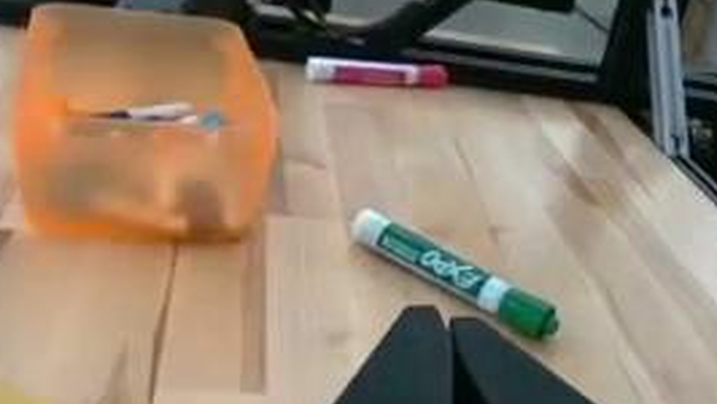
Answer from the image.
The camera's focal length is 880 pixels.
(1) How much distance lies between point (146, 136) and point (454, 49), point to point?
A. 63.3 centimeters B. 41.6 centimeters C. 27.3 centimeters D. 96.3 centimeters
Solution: B
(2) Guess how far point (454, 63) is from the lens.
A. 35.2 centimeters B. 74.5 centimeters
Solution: B
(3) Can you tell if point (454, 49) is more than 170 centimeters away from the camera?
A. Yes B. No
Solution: B
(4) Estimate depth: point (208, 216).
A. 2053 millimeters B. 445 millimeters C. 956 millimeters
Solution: B
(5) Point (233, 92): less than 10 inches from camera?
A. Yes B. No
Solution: B
